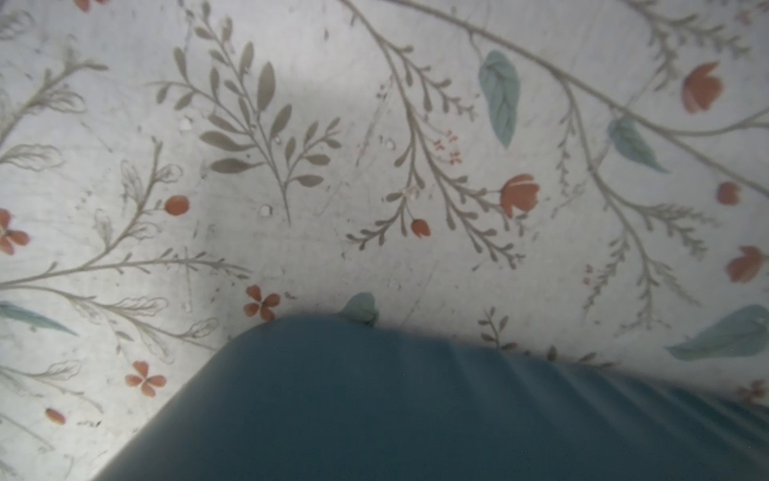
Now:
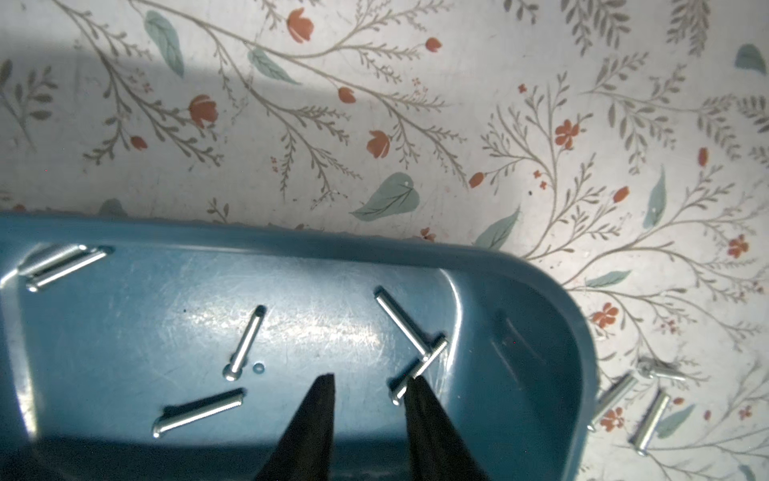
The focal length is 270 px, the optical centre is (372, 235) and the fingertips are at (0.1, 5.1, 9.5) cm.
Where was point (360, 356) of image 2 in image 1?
out of view
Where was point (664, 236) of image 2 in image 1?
out of view
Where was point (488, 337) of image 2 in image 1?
out of view
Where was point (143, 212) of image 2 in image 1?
[397, 315]
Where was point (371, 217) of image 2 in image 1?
[692, 357]
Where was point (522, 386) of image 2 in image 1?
out of view
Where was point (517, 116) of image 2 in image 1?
out of view
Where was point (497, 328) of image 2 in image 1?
out of view
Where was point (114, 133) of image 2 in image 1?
[393, 213]
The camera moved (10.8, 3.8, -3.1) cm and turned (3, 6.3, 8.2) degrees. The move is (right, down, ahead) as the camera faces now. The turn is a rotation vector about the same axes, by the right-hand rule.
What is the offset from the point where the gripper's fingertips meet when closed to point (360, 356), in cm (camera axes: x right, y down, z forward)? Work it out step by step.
Same point in image 1: out of view, so can't triangulate
Depth by eye ~ 14.8 cm
Right of the camera ~ -0.7 cm
Down from the camera ~ 6.2 cm
From the fingertips = (right, down, depth) - fingertips = (-0.7, 6.2, 14.8) - (0.1, 5.1, 9.5) = (-0.8, 1.1, 5.3) cm
Would closing now pinch that exact spot? no
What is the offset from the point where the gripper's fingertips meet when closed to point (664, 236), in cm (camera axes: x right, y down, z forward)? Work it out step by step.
Same point in image 1: out of view, so can't triangulate
Depth by eye ~ 16.0 cm
Right of the camera = (x - centre x) * depth / focal length = (664 - 372) * 16.0 / 270 = 17.3 cm
Down from the camera = (y - centre y) * depth / focal length = (236 - 235) * 16.0 / 270 = 0.1 cm
From the fingertips = (right, down, depth) - fingertips = (17.3, 0.1, 16.0) - (0.1, 5.1, 9.5) = (17.2, -5.0, 6.5) cm
Would closing now pinch that exact spot? no
